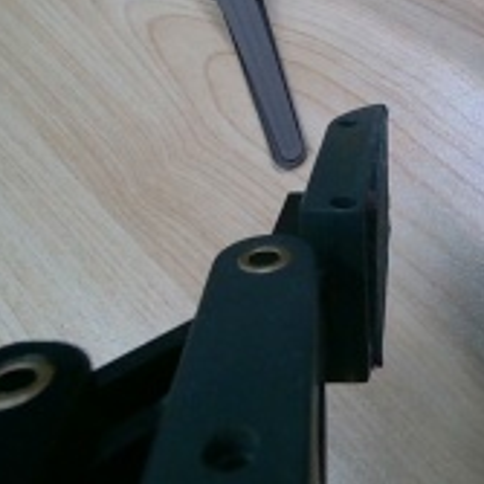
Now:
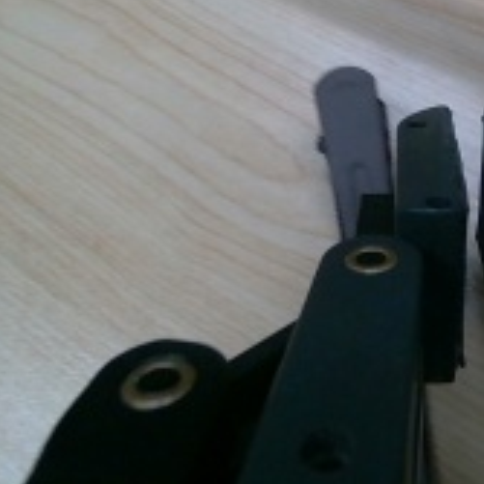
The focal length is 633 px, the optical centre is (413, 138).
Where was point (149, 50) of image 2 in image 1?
[420, 168]
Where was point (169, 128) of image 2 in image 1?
[446, 264]
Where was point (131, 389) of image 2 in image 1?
on the gripper
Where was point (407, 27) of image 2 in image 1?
out of view
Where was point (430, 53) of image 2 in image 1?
out of view
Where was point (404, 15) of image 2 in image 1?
out of view
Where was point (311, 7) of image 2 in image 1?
out of view
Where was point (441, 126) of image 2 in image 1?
on the gripper
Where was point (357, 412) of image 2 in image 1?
on the gripper
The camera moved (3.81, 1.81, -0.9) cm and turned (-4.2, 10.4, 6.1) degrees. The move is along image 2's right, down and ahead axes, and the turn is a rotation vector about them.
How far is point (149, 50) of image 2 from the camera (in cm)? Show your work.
In image 1: (420, 168)
Lens distortion: small
Corrected for the turn = (420, 168) rotated by (4.2, -10.4, -6.1) degrees = (305, 127)
Disparity in x = 305 - 149 = 156 px
Pixels from centre = 305 - 413 = -108 px
Depth = (focal length * move right - pixels from centre * move ahead) / disparity = (633 * 3.81 - (-108) * (-0.9)) / 156 = (2411.73 - 97.2) / 156 = 2314.53 / 156 = 14.8 cm
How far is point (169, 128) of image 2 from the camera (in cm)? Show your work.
In image 1: (446, 264)
Lens distortion: small
Corrected for the turn = (446, 264) rotated by (4.2, -10.4, -6.1) degrees = (342, 219)
Disparity in x = 342 - 169 = 173 px
Pixels from centre = 342 - 413 = -71 px
Depth = (focal length * move right - pixels from centre * move ahead) / disparity = (633 * 3.81 - (-71) * (-0.9)) / 173 = (2411.73 - 63.9) / 173 = 2347.83 / 173 = 13.6 cm
